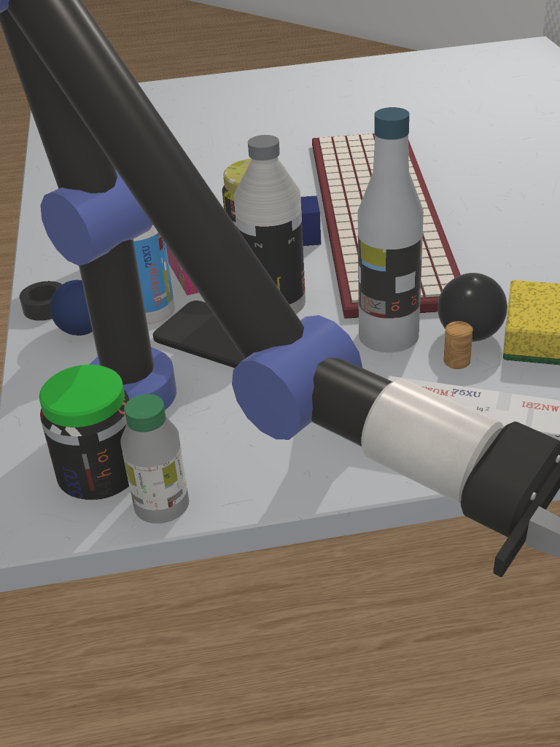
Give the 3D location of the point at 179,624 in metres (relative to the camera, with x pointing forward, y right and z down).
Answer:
(1.564, -0.162, 0.407)

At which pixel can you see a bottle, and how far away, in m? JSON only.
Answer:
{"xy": [153, 461], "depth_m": 0.736}

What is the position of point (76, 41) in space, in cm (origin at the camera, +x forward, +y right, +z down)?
(67.4, -14.2, -23.2)

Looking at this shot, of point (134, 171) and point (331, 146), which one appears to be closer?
point (134, 171)

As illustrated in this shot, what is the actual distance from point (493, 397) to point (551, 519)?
0.266 meters

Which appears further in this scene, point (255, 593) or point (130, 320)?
point (255, 593)

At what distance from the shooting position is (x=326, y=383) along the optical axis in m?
0.643

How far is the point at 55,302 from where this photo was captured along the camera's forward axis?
0.967 meters

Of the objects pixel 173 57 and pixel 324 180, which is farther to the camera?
pixel 173 57

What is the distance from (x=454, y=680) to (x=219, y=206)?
1013mm

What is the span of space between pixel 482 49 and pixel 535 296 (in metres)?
0.823

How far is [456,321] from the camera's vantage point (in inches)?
35.86

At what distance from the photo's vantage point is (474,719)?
4.585 ft

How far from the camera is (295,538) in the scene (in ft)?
2.573

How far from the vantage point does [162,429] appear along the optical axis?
28.93 inches

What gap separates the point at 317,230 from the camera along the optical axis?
1.110m

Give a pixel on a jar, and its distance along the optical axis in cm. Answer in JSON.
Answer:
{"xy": [85, 430], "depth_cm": 75.3}

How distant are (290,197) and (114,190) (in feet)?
0.717

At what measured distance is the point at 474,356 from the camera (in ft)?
3.056
